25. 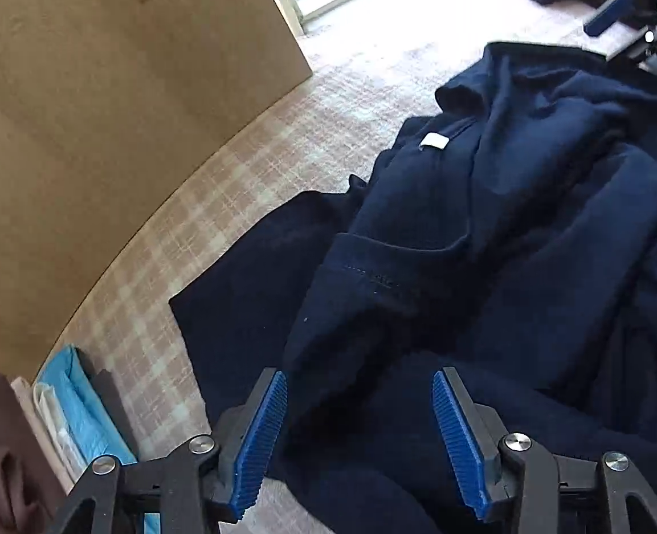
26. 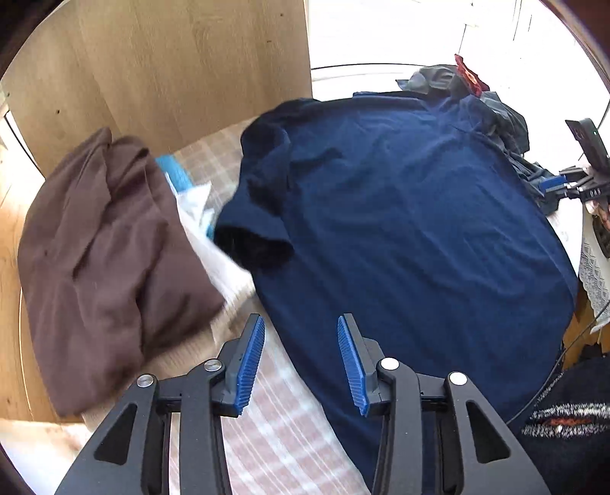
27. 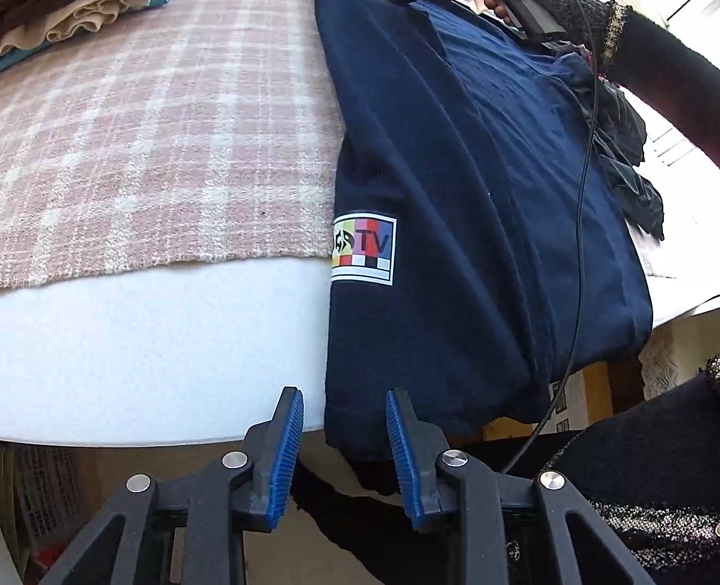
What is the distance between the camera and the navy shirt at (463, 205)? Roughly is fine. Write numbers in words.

sixteen centimetres

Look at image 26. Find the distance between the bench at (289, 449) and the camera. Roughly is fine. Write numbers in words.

seventeen centimetres

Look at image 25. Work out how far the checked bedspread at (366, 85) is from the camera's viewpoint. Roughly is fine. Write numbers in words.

twenty-seven centimetres

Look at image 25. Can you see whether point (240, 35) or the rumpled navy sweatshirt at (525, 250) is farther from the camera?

point (240, 35)

